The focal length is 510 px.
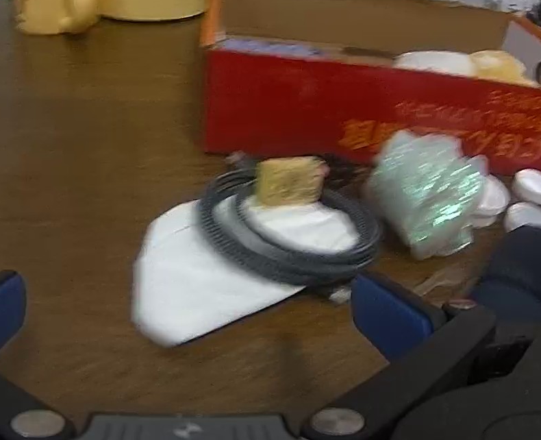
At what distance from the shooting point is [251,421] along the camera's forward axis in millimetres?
65

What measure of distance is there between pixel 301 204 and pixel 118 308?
0.105m

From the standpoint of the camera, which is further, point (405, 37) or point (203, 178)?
point (405, 37)

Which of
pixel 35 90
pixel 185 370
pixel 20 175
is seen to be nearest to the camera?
pixel 185 370

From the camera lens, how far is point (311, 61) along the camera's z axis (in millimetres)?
277

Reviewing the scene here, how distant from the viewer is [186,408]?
18.0cm

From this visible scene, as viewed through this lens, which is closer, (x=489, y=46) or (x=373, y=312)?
(x=373, y=312)

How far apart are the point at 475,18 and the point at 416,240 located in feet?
1.166

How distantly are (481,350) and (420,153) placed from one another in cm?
17.6

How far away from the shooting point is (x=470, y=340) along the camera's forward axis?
89 millimetres

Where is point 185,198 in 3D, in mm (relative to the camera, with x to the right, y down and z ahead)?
(-47, -12, 280)

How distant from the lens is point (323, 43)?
0.497 meters

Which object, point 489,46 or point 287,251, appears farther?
point 489,46

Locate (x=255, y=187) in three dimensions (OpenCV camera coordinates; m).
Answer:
(-0.007, -0.016, 0.257)

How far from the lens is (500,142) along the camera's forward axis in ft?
1.059

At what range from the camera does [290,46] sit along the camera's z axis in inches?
18.39

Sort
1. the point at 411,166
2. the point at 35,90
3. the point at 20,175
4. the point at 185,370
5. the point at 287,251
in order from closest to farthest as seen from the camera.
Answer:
the point at 185,370 → the point at 287,251 → the point at 411,166 → the point at 20,175 → the point at 35,90

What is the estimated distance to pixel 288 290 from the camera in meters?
0.217

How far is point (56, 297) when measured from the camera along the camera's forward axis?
211 millimetres

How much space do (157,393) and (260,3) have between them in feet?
1.300

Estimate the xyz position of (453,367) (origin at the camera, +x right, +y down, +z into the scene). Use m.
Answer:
(0.032, 0.026, 0.082)

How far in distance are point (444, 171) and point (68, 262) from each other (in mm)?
189

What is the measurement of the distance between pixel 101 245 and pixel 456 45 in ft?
1.427
